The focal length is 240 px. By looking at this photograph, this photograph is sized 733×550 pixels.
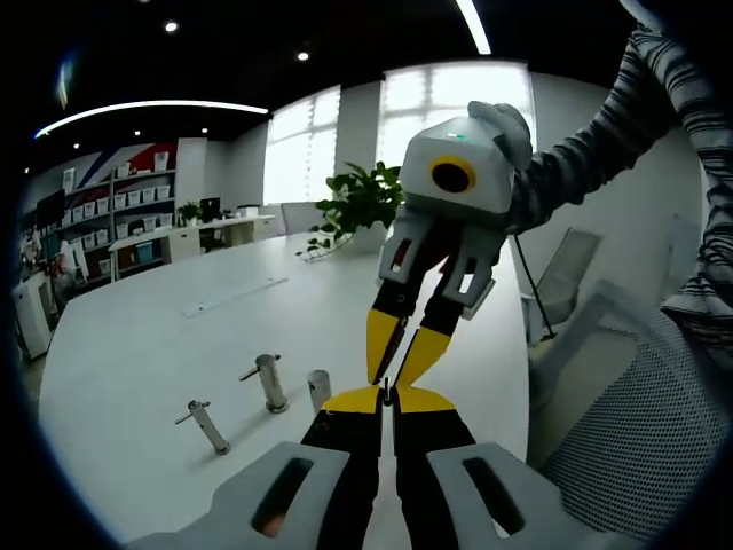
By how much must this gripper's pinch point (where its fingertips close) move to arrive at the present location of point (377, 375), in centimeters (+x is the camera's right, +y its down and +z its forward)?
(-0.6, 0.0, 2.8)

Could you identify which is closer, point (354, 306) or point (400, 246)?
point (400, 246)

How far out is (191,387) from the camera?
0.693ft

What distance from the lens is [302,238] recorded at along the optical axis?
4.019ft

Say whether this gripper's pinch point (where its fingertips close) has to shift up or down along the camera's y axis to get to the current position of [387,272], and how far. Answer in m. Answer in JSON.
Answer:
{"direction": "up", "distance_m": 0.064}

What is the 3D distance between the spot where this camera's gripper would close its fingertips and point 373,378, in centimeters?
2.8

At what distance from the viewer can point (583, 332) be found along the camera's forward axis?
0.240 meters

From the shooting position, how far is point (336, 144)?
2.901 metres

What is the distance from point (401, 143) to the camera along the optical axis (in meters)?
2.546

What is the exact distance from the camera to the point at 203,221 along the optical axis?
278.6 centimetres

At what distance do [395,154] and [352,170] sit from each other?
605 mm

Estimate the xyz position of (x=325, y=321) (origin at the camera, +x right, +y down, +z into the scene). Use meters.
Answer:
(-0.097, 0.071, 0.412)

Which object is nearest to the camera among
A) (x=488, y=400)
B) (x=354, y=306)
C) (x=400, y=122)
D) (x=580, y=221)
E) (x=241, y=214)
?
(x=488, y=400)

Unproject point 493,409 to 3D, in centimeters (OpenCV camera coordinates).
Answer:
(12.6, 14.5, 22.6)

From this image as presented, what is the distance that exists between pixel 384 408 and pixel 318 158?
3.713m

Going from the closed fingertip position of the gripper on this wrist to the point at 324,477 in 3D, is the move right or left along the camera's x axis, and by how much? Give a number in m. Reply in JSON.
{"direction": "left", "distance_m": 0.018}

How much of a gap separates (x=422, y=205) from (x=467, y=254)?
1.82 inches

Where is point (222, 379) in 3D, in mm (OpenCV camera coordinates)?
(-201, 125, 240)

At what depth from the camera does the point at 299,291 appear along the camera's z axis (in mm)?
537

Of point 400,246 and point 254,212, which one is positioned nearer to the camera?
point 400,246

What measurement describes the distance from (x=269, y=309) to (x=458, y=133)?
17.31 inches

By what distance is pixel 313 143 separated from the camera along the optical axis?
3.234 metres

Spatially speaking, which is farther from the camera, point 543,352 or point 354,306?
point 354,306

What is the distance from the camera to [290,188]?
3644mm

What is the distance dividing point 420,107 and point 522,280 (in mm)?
2316

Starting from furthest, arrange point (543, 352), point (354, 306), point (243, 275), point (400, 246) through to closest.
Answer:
point (243, 275), point (354, 306), point (543, 352), point (400, 246)

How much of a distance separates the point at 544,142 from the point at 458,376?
2.706m
